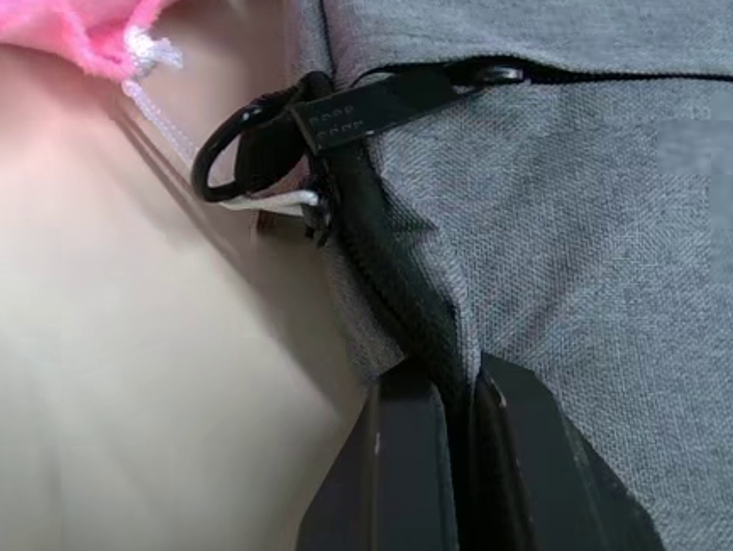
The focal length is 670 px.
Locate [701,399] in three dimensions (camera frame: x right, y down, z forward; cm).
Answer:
(5.1, 1.9, 9.8)

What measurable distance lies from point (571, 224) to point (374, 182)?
3.2 cm

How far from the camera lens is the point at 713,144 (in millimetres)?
116

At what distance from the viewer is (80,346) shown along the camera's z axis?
0.11 m

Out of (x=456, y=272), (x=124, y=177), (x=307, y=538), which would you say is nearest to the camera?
(x=307, y=538)

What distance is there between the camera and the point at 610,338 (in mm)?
98

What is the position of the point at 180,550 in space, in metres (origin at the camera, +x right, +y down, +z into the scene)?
(-0.029, 0.042, 0.100)

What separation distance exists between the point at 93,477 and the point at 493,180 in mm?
78

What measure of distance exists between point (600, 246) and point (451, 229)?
24 millimetres

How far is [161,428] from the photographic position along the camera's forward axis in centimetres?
11.0

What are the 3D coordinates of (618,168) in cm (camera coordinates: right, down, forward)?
(4.2, -1.8, 10.9)

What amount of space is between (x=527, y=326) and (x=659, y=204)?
0.03m

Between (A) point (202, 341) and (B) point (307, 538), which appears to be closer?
(B) point (307, 538)

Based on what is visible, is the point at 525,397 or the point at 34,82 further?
the point at 34,82

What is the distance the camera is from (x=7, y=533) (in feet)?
0.32

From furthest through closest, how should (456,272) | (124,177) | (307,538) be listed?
(124,177), (456,272), (307,538)

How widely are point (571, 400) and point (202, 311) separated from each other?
0.221 feet

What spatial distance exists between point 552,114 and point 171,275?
0.244ft

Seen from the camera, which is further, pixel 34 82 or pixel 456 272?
pixel 34 82

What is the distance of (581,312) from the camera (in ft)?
0.33

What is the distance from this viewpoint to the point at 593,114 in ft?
0.37

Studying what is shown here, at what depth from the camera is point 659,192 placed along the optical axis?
4.28 inches

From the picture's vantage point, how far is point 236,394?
11.6 cm
